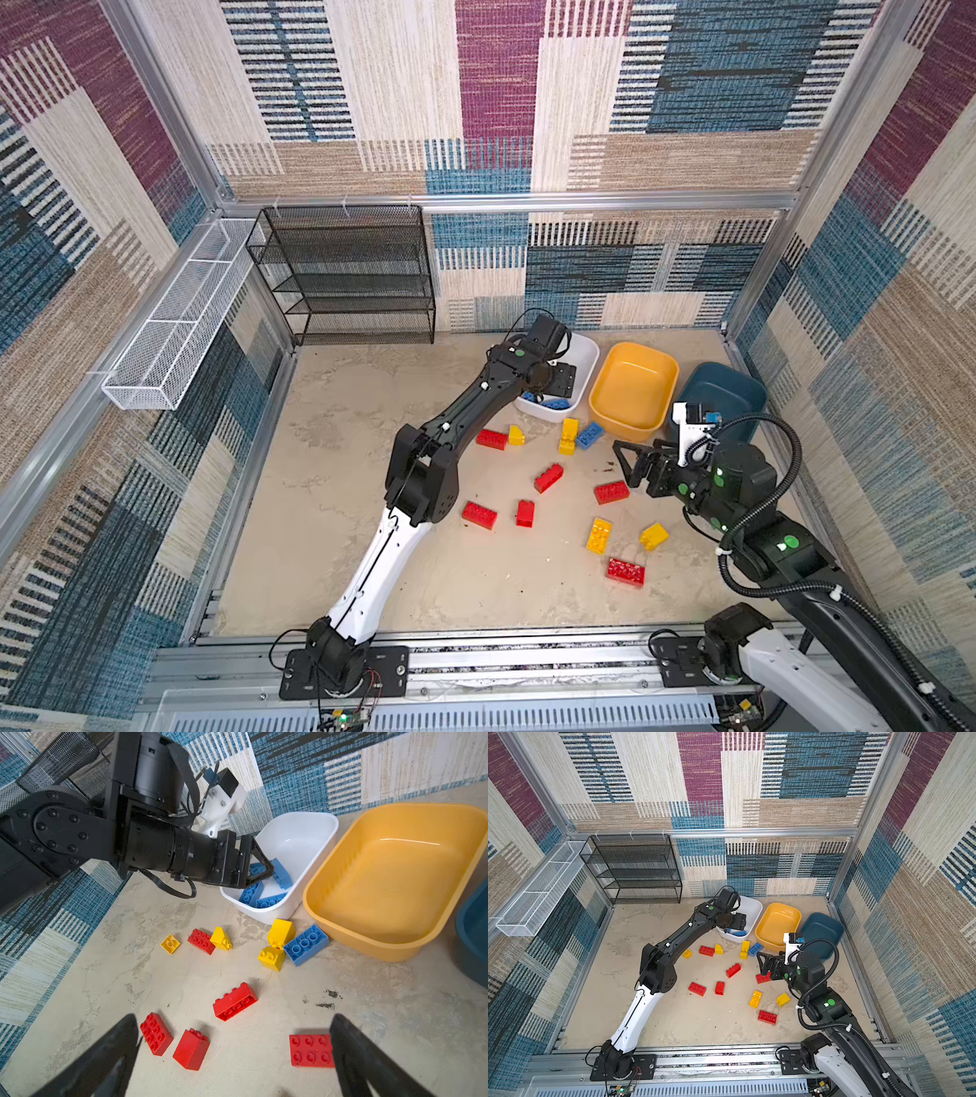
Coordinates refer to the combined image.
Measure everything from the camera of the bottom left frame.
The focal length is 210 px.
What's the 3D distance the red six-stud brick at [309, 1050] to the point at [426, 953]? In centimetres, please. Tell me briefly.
The estimated distance from the point at [426, 953] to the red six-stud brick at [309, 1050] is 19.1cm.

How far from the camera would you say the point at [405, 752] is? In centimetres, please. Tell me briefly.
Relative to the camera, the point at [405, 752] sits at a depth of 40.9cm.

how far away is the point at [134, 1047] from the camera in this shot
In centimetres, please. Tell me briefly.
The z-distance from the camera to the point at [134, 1047] is 9.0cm.

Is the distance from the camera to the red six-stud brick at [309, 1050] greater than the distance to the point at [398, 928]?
Nope.

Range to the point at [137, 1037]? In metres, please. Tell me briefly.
Seen from the camera, the point at [137, 1037] lies at a depth of 0.093m.

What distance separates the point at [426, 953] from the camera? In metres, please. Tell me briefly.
The distance between the lens and the point at [426, 953] is 0.279m.

